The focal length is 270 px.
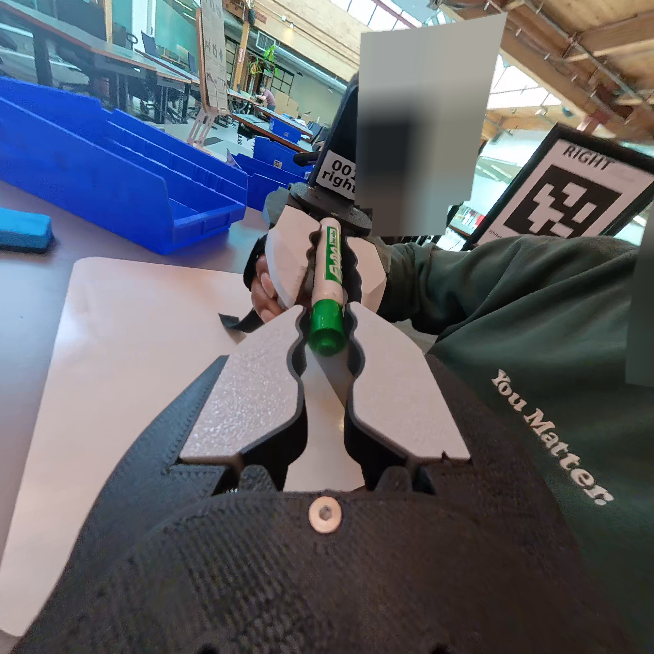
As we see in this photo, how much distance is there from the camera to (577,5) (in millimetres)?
3347

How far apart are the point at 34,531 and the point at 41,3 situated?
6048mm

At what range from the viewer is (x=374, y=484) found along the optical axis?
0.22 meters

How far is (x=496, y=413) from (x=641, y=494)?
0.10 m

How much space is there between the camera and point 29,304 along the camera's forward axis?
0.24 m

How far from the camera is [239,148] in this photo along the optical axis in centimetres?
143.8

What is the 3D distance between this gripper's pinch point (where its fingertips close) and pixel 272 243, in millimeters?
49

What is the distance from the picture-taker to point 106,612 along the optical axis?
0.04 meters

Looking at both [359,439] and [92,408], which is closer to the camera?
[359,439]

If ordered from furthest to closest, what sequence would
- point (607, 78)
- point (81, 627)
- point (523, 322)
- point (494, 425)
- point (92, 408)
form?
point (607, 78)
point (523, 322)
point (92, 408)
point (494, 425)
point (81, 627)

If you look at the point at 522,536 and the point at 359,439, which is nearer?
the point at 522,536

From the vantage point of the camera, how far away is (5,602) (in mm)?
121

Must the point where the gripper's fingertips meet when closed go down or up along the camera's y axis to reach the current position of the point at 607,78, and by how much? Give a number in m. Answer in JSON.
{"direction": "up", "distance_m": 3.657}

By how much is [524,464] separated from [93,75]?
443.1cm

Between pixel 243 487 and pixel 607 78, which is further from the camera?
pixel 607 78

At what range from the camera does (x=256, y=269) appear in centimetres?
18.8

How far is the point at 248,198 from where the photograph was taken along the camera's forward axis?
67.8cm

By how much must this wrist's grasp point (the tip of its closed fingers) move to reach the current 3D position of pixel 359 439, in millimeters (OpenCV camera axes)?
(9, 38, -73)

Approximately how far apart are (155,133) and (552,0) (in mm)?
5689

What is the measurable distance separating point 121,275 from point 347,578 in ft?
1.21

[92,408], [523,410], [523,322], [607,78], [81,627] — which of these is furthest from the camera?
[607,78]

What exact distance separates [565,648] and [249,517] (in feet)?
0.16

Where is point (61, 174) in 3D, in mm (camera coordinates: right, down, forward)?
(-321, -185, 332)

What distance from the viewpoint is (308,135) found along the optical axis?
3316 millimetres

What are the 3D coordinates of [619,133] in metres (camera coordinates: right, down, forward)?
(4.702, -3.112, 4.418)

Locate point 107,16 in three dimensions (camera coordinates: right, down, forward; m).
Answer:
(-2.836, -4.010, 3.540)

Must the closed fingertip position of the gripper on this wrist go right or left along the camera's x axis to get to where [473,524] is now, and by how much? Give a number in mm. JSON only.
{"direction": "right", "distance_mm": 26}
